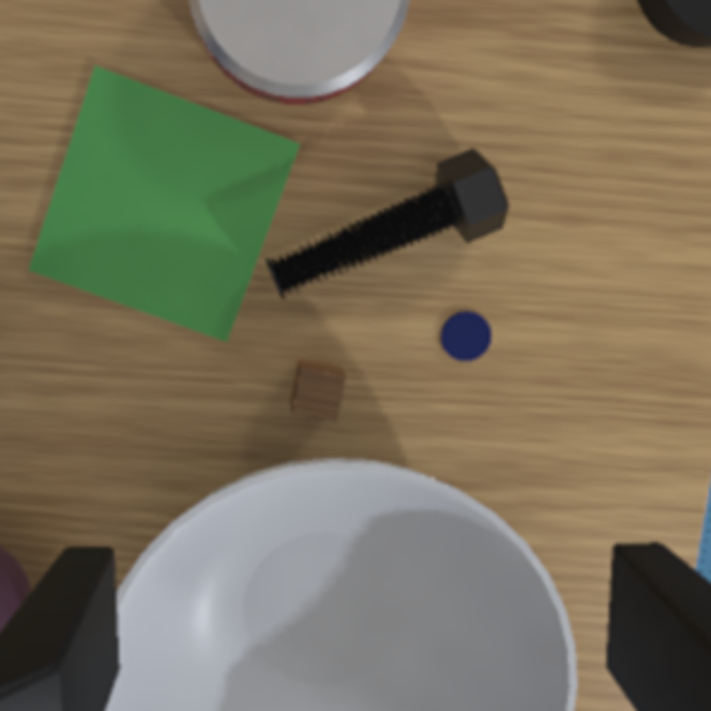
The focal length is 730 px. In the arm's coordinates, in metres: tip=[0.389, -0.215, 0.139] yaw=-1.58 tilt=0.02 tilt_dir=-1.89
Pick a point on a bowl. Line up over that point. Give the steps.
Bowl: at (339, 628)
Going straight down, the gripper lands at: (296, 316)
Gap right in the image ≈ 0.019 m
Gap up in the image ≈ -0.149 m
Image right, in the arm's axes = (cos(yaw), sin(yaw)) = (cos(-1.58), sin(-1.58)) = (-0.009, -1.000)
Image up, in the arm's axes = (-sin(yaw), cos(yaw)) = (1.000, -0.009)
Move = gap right × image right + gap up × image up = 0.019 × (-0.009, -1.000) + (-0.149) × (1.000, -0.009) = (-0.149, -0.018) m
New position = tip + move = (0.389, -0.215) + (-0.149, -0.018) = (0.240, -0.233) m
Distance to move = √((-0.149)² + (-0.018)²) = 0.150 m
Lined up before moving (within 0.02 m)? 0.150 ≥ 0.02, so no
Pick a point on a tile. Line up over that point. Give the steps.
Tile: at (163, 203)
Going straight down, the gripper lands at: (296, 316)
Gap right in the image ≈ -0.057 m
Gap up in the image ≈ 0.050 m
Image right, in the arm's axes = (cos(yaw), sin(yaw)) = (cos(-1.58), sin(-1.58)) = (-0.009, -1.000)
Image up, in the arm's axes = (-sin(yaw), cos(yaw)) = (1.000, -0.009)
Move = gap right × image right + gap up × image up = -0.057 × (-0.009, -1.000) + 0.050 × (1.000, -0.009) = (0.051, 0.057) m
New position = tip + move = (0.389, -0.215) + (0.051, 0.057) = (0.440, -0.158) m
Distance to move = √(0.051² + 0.057²) = 0.076 m
Lined up before moving (within 0.02 m)? 0.076 ≥ 0.02, so no
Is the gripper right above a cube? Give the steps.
Cube: at (318, 390)
Going straight down, the gripper lands at: (296, 316)
Gap right in the image ≈ 0.008 m
Gap up in the image ≈ -0.028 m
Image right, in the arm's axes = (cos(yaw), sin(yaw)) = (cos(-1.58), sin(-1.58)) = (-0.009, -1.000)
Image up, in the arm's axes = (-sin(yaw), cos(yaw)) = (1.000, -0.009)
Move = gap right × image right + gap up × image up = 0.008 × (-0.009, -1.000) + (-0.028) × (1.000, -0.009) = (-0.028, -0.008) m
New position = tip + move = (0.389, -0.215) + (-0.028, -0.008) = (0.361, -0.223) m
Distance to move = √((-0.028)² + (-0.008)²) = 0.029 m
Lined up (within 0.02 m)? 0.029 ≥ 0.02, so no
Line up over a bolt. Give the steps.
Bolt: at (418, 218)
Going straight down, the gripper lands at: (296, 316)
Gap right in the image ≈ 0.049 m
Gap up in the image ≈ 0.044 m
Image right, in the arm's axes = (cos(yaw), sin(yaw)) = (cos(-1.58), sin(-1.58)) = (-0.009, -1.000)
Image up, in the arm's axes = (-sin(yaw), cos(yaw)) = (1.000, -0.009)
Move = gap right × image right + gap up × image up = 0.049 × (-0.009, -1.000) + 0.044 × (1.000, -0.009) = (0.044, -0.049) m
New position = tip + move = (0.389, -0.215) + (0.044, -0.049) = (0.433, -0.264) m
Distance to move = √(0.044² + (-0.049)²) = 0.066 m
Lined up before moving (within 0.02 m)? 0.066 ≥ 0.02, so no
